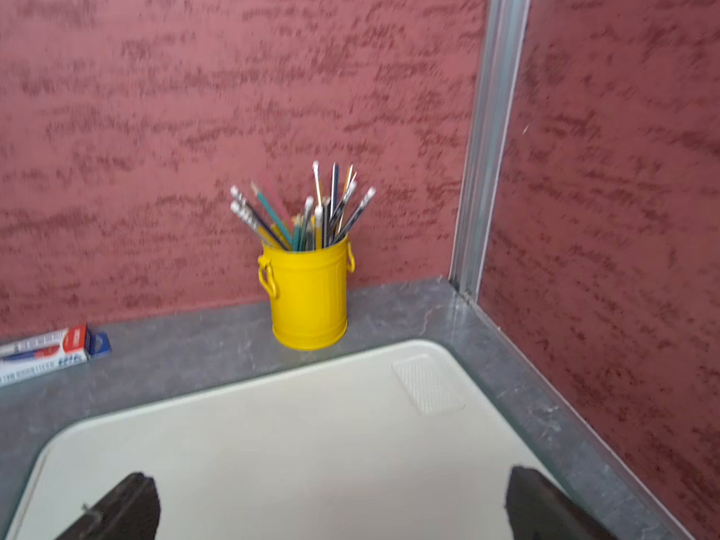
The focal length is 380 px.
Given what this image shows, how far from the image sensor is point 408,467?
31.0cm

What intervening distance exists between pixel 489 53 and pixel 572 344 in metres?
0.321

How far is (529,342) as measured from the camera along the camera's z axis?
0.494 metres

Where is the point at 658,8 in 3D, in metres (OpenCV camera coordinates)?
(0.223, -0.184, 0.313)

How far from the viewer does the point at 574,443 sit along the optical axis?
33.6 cm

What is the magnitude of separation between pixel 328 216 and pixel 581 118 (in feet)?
0.852

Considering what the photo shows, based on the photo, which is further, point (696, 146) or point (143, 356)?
point (143, 356)

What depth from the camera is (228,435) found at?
1.085 ft

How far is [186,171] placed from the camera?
1.420 feet

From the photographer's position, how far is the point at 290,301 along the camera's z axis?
40.7 centimetres

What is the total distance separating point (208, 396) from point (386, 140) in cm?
35.2

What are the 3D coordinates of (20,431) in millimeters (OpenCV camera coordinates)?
(-329, 146, 329)

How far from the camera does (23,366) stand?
1.258ft

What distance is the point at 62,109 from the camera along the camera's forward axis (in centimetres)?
37.2

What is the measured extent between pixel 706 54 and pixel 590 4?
0.120 m

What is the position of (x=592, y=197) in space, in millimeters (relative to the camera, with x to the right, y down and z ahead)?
(221, -64, 388)

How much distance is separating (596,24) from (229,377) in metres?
0.471

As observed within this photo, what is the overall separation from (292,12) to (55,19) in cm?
22.8

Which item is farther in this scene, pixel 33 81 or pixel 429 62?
pixel 429 62

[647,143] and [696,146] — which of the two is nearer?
[696,146]

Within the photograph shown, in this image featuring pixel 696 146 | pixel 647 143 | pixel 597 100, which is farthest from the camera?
pixel 597 100

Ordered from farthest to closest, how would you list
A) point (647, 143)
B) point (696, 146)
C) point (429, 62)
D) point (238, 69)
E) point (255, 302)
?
point (255, 302) > point (429, 62) > point (238, 69) > point (647, 143) > point (696, 146)

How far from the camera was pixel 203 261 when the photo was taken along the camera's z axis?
1.577ft
